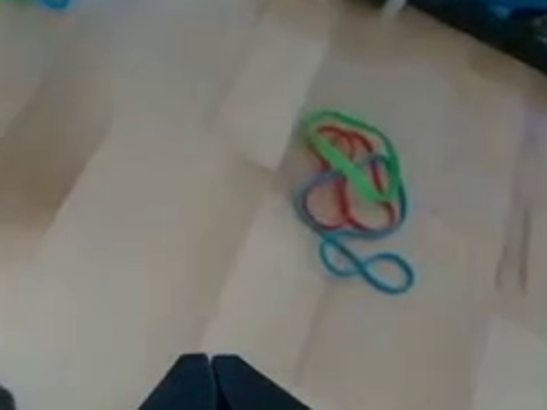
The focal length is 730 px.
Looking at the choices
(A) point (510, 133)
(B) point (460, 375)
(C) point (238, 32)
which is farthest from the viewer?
(A) point (510, 133)

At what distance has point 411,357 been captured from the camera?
39.6 centimetres

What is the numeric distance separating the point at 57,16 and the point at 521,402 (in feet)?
1.097

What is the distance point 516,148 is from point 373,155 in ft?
0.363

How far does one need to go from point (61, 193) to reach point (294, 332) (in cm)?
13.9

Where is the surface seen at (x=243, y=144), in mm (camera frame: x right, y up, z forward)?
(-19, 34, 425)

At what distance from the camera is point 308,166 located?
0.436 metres

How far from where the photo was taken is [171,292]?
0.358 meters

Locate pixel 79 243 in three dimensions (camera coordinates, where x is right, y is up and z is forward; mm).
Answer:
(-96, -19, 352)

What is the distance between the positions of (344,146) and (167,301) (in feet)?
0.515

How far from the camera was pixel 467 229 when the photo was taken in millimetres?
459

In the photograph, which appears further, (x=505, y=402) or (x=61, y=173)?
(x=505, y=402)

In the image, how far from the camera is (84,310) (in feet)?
1.099

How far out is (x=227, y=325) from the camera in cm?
36.2

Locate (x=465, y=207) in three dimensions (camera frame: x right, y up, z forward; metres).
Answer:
(0.111, -0.002, 0.467)

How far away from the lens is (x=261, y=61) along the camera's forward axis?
0.465 metres

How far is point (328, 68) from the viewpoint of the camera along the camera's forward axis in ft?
1.590

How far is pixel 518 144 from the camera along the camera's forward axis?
1.692 ft

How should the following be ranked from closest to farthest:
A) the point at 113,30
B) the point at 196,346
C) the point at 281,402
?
1. the point at 281,402
2. the point at 196,346
3. the point at 113,30

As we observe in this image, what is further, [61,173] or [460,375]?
[460,375]

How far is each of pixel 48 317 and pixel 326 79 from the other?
0.792 ft

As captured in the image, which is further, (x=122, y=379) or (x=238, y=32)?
(x=238, y=32)
